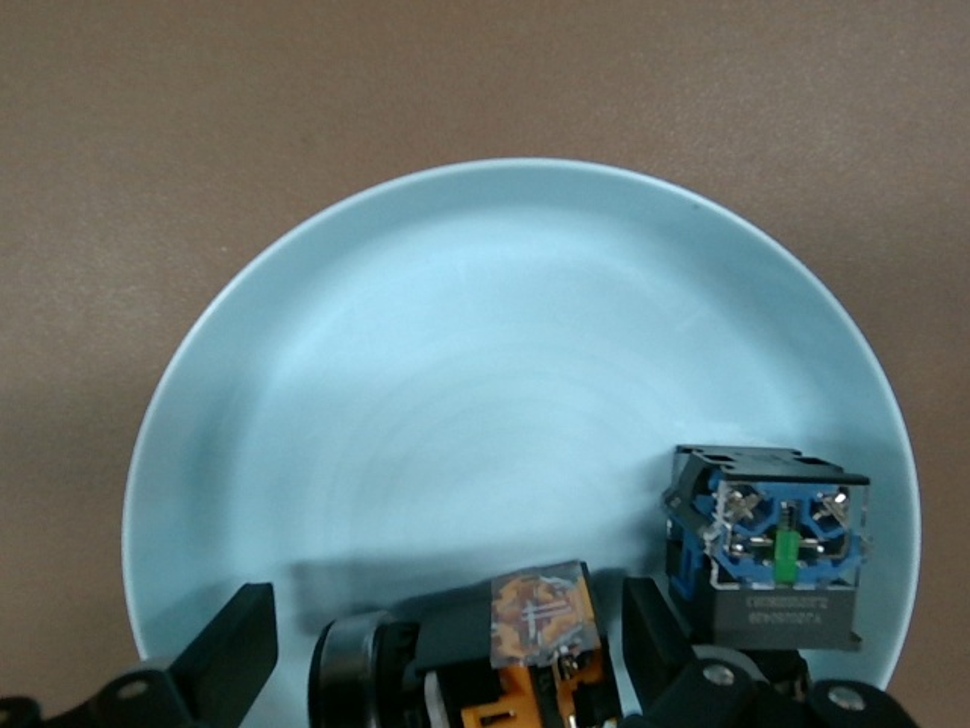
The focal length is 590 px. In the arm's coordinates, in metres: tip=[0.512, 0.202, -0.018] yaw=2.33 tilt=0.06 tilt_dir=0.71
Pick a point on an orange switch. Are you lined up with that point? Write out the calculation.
Orange switch: pixel (534, 636)
Where the gripper would land: (453, 593)
Error right in the picture ≈ 0.020 m
Error up in the picture ≈ 0.010 m, ignoring height (the point only appears below the landing spot because of the viewpoint)
Picture right, in the arm's axes = (cos(yaw), sin(yaw)) = (cos(2.33), sin(2.33)) = (-0.688, 0.725)
Picture up, in the arm's axes = (-sin(yaw), cos(yaw)) = (-0.725, -0.688)
Move = error right × picture right + error up × picture up = 0.020 × (-0.688, 0.725) + 0.010 × (-0.725, -0.688) = (-0.021, 0.008) m
New position = tip + move = (0.512, 0.202) + (-0.021, 0.008) = (0.491, 0.210) m
Distance to move = √((-0.021)² + 0.008²) = 0.022 m
Lined up (within 0.02 m)? 0.022 ≥ 0.02, so no
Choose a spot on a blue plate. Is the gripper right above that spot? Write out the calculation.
Blue plate: pixel (453, 302)
Where the gripper would land: (453, 593)
Error right in the picture ≈ 0.002 m
Error up in the picture ≈ 0.081 m
Picture right, in the arm's axes = (cos(yaw), sin(yaw)) = (cos(2.33), sin(2.33)) = (-0.688, 0.725)
Picture up, in the arm's axes = (-sin(yaw), cos(yaw)) = (-0.725, -0.688)
Move = error right × picture right + error up × picture up = 0.002 × (-0.688, 0.725) + 0.081 × (-0.725, -0.688) = (-0.060, -0.054) m
New position = tip + move = (0.512, 0.202) + (-0.060, -0.054) = (0.452, 0.148) m
Distance to move = √((-0.060)² + (-0.054)²) = 0.081 m
Lined up (within 0.02 m)? 0.081 ≥ 0.02, so no
